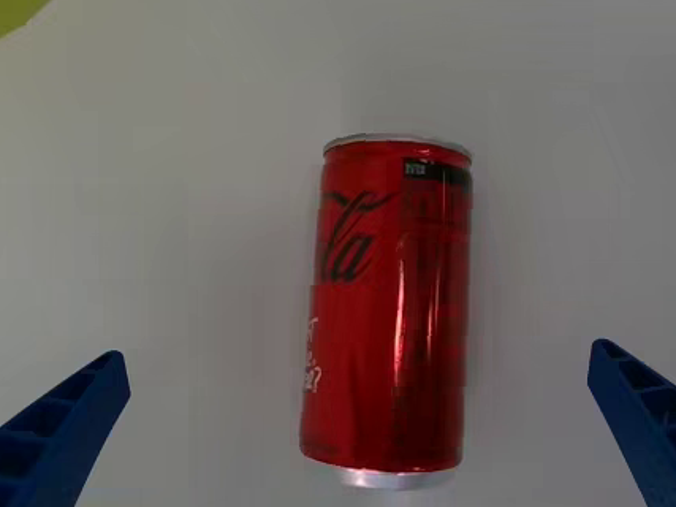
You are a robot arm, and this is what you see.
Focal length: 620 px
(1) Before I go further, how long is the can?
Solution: 9.9 centimetres
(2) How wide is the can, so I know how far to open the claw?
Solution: 5.1 centimetres
